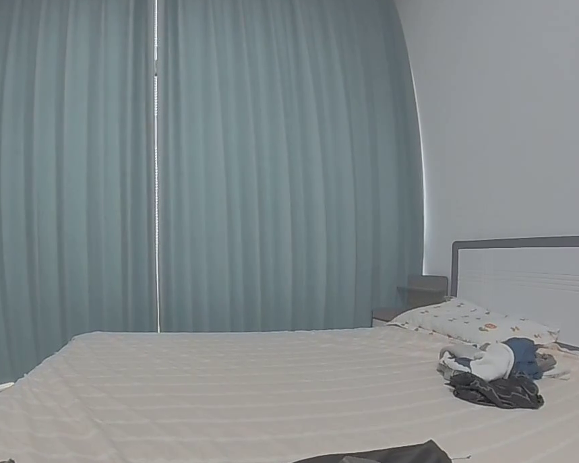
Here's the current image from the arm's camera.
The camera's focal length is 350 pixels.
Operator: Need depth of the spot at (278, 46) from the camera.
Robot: 85.1 inches
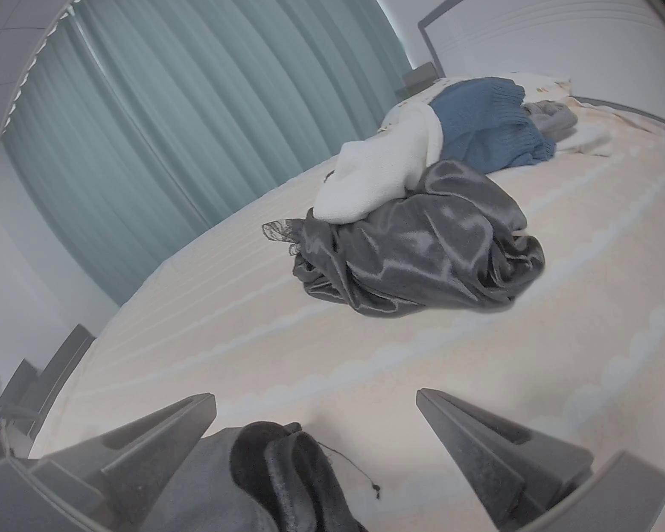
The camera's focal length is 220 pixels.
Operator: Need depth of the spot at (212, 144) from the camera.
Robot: 47.3 inches
